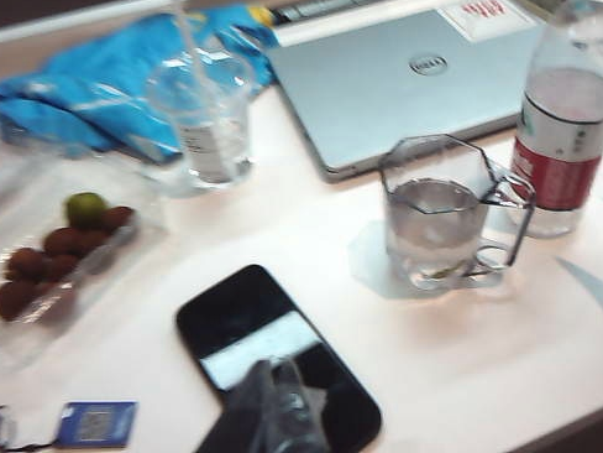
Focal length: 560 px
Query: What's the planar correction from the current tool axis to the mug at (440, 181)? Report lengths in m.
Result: right 0.092 m, down 0.145 m
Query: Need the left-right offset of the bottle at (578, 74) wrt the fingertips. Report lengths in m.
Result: right 0.168 m
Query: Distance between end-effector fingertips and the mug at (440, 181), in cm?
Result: 34.9 cm
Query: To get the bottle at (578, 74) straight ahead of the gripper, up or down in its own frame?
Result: down
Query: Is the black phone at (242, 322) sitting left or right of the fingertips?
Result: left
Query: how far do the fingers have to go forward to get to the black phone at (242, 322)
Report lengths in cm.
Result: 24.2 cm
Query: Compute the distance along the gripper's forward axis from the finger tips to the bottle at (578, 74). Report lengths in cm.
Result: 28.3 cm
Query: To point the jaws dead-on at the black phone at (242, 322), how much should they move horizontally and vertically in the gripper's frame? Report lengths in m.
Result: left 0.058 m, down 0.231 m
